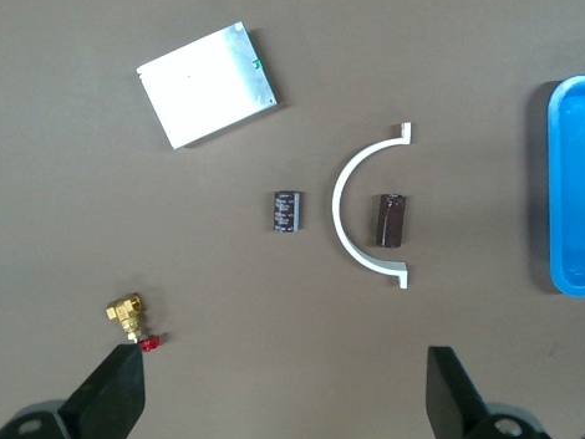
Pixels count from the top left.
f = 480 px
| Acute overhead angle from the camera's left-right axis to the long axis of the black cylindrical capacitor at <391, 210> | 88° |
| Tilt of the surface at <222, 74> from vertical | 89° |
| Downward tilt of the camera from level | 78° |
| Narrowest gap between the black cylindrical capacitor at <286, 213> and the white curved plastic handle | 3.9 cm |
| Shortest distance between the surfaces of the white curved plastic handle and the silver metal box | 11.1 cm |
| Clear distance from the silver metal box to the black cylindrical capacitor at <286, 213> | 9.2 cm |
